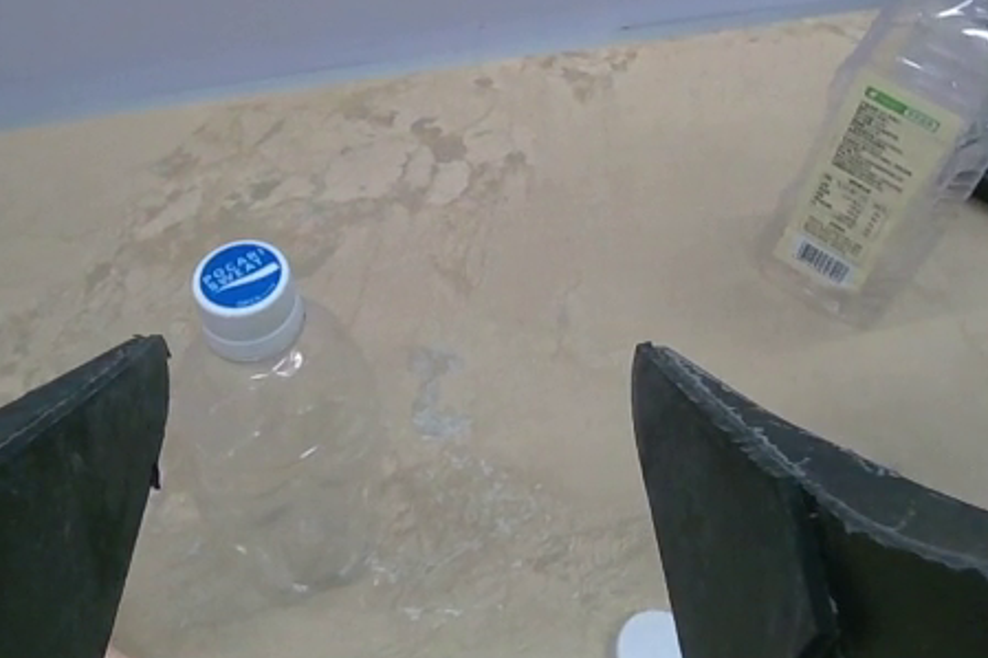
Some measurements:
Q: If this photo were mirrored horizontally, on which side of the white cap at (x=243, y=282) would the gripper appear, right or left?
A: left
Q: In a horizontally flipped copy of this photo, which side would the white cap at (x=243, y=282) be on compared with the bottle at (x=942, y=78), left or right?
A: right
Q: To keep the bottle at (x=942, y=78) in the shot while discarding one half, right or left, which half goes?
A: left
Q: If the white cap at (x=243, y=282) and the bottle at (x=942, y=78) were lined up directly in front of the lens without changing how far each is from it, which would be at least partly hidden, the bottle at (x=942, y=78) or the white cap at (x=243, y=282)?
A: the bottle
